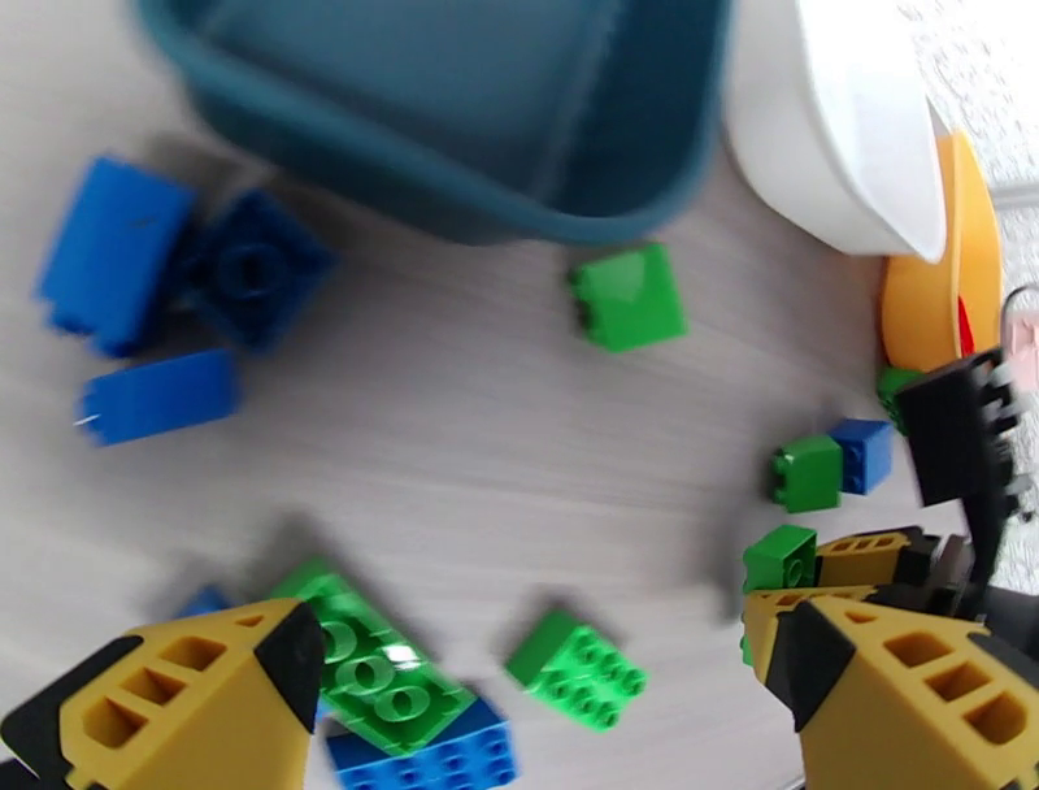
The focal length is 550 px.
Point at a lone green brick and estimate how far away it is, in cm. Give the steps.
Position in the image: (630, 296)
Endpoints: (579, 314), (677, 286)
Apparent size = √((677 - 579)² + (314 - 286)²) = 102 px
True size ≈ 3.6 cm
Depth = focal length · true size / apparent size = 550 · 3.6 / 102 = 19.4 cm
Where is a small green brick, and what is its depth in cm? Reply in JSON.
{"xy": [578, 669], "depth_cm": 17.1}
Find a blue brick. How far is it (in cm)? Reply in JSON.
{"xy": [422, 754], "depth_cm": 14.1}
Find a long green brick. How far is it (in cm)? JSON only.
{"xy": [377, 665], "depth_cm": 13.2}
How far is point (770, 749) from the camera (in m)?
0.283
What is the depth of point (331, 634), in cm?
12.7
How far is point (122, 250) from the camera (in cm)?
9.3
